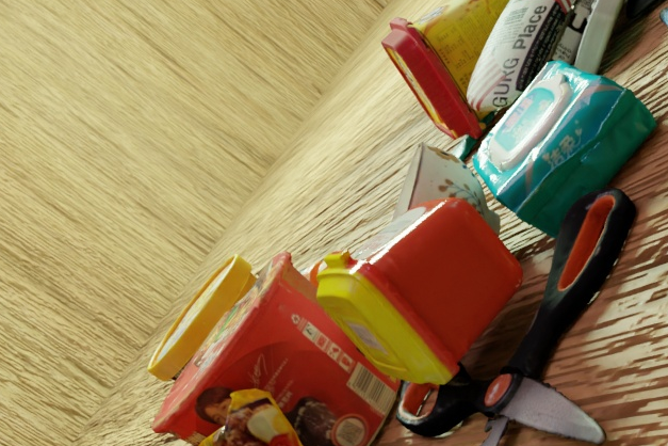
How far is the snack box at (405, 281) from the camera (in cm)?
50.1
